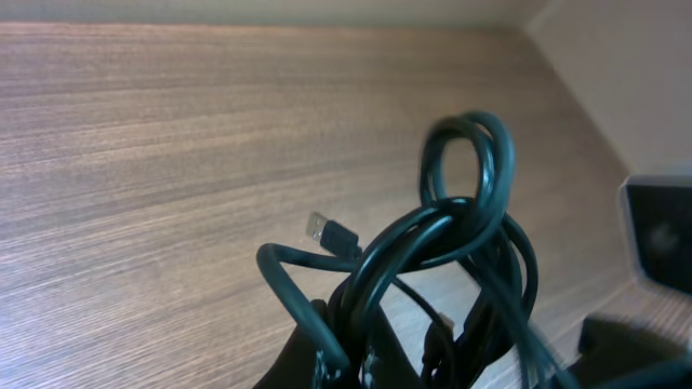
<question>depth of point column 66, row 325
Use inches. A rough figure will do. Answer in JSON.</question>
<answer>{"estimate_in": 10}</answer>
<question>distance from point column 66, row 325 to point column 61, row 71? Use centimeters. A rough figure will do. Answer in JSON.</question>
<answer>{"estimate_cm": 25}</answer>
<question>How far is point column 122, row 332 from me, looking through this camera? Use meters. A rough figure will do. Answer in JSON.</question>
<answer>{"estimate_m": 0.27}</answer>
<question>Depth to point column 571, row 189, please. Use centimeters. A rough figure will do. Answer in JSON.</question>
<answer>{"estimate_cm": 56}</answer>
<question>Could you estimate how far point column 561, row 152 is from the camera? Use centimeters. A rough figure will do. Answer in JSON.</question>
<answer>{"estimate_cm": 60}</answer>
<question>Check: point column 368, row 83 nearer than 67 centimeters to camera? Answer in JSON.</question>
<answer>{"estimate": true}</answer>
